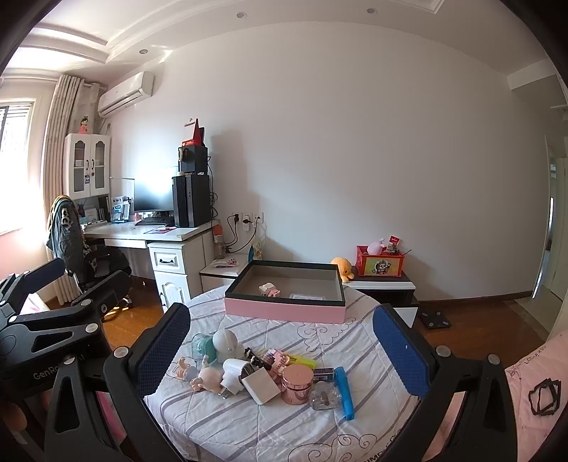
**Give the depth of point x=216, y=223 relative to the camera. (Unit: m) Just the number.**
1.70

**Of the two, point x=403, y=150 and point x=134, y=297, which one is farther back?**
point x=134, y=297

**What is the distance between the camera and point x=334, y=372? (Unit: m) Just the number.**
0.31

**Between point x=162, y=338 and point x=403, y=150, what's the distance? (Unit: m) Just the number.**
1.82

**Given point x=125, y=123 and point x=162, y=338, return the one farther from the camera.**
point x=125, y=123

**how far apart point x=334, y=372 and point x=187, y=230
(Unit: m) Just the number.**
1.33

